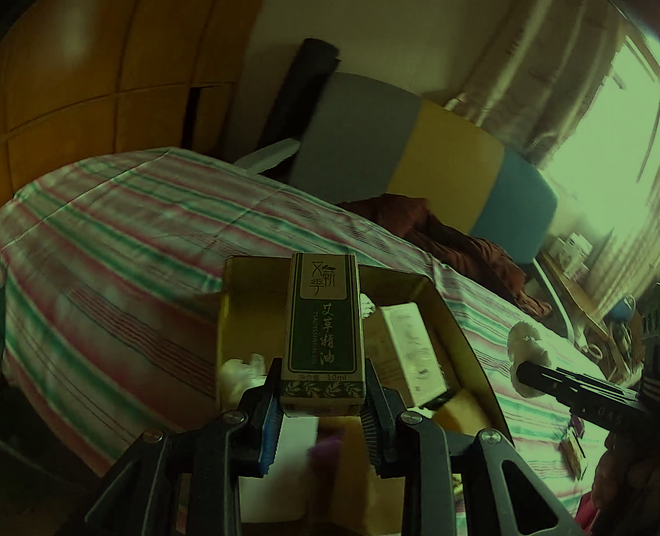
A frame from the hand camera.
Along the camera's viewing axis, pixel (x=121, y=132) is 594 mm out.
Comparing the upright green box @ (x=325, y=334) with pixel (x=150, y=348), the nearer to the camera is the upright green box @ (x=325, y=334).
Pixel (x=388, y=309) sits 243 mm from the camera.
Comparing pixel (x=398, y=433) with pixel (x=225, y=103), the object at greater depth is pixel (x=225, y=103).
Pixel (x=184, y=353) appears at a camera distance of 227 mm.
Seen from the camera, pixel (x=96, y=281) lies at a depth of 243 mm.
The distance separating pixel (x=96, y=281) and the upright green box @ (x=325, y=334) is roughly 316 mm.
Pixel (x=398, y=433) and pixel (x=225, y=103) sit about 1444 mm from each other.
